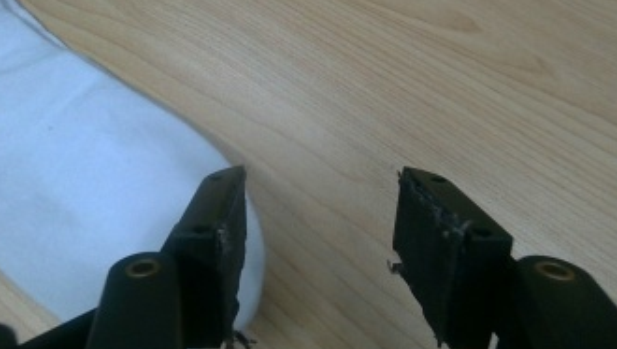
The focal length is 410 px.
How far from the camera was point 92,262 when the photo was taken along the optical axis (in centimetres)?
14.8

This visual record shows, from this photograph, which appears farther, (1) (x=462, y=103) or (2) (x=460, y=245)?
(1) (x=462, y=103)

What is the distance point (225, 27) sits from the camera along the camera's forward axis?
0.614 ft

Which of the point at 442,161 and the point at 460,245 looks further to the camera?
the point at 442,161

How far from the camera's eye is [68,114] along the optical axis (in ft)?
0.540

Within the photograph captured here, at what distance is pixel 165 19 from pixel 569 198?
0.627ft

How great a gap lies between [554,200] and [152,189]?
0.162 meters

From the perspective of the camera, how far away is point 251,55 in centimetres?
18.3

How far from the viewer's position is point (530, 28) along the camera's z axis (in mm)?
197

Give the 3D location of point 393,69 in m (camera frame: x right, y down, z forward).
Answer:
(0.038, -0.047, 0.185)

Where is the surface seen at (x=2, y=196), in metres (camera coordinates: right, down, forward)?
(-0.121, 0.009, 0.152)

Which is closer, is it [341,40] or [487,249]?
[487,249]

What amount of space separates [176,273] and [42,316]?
0.370 ft

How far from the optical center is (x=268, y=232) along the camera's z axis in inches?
6.19

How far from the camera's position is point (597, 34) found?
0.651 feet

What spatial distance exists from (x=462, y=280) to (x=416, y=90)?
0.124 m

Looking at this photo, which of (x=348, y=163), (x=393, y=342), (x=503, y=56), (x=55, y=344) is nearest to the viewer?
(x=55, y=344)

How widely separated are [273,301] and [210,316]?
8.0 centimetres

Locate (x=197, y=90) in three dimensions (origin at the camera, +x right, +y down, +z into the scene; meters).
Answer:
(-0.049, -0.037, 0.175)

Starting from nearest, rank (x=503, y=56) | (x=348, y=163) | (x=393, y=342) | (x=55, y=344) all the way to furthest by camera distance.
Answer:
(x=55, y=344) → (x=393, y=342) → (x=348, y=163) → (x=503, y=56)

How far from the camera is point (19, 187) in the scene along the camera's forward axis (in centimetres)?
15.4

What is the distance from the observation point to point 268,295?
0.149m

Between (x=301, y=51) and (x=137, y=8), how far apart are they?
0.081 meters
